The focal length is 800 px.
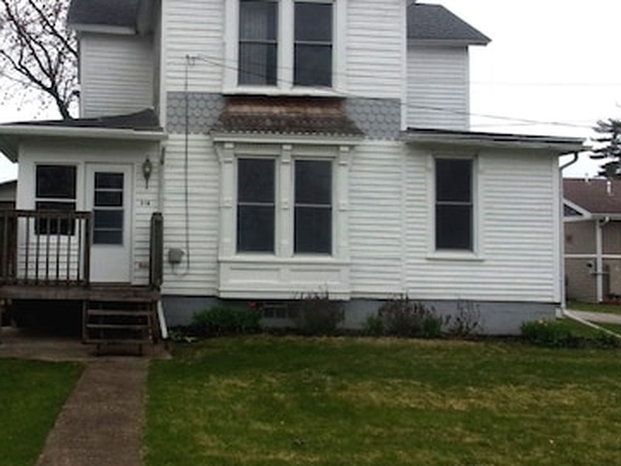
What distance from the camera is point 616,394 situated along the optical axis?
9906mm

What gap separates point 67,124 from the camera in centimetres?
1278

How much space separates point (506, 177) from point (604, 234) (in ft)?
66.2

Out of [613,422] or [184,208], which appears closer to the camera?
[613,422]

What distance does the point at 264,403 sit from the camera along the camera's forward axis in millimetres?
8651

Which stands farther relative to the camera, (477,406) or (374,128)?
(374,128)

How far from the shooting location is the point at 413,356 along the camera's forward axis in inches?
460

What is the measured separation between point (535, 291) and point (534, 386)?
4.71 meters

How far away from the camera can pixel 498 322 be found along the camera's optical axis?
1457 cm

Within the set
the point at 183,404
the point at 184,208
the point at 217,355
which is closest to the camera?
the point at 183,404

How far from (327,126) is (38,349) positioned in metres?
5.94

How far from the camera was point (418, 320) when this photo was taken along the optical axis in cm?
1397

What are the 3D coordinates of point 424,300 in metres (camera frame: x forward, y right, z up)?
(14.23, 1.92, -1.13)

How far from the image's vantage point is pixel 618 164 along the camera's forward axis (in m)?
58.3

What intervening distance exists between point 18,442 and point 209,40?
8.49 meters

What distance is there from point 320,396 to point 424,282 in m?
5.55

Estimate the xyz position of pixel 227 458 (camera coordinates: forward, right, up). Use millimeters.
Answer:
(6630, -680, -1824)

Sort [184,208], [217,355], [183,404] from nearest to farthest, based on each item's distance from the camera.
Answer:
[183,404], [217,355], [184,208]

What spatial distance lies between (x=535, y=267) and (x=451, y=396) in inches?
231

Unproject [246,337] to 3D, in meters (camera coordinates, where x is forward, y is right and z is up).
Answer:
(12.68, -1.01, -1.63)

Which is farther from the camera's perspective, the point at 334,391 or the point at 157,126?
the point at 157,126

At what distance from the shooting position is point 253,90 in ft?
44.4

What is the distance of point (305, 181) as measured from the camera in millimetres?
13794
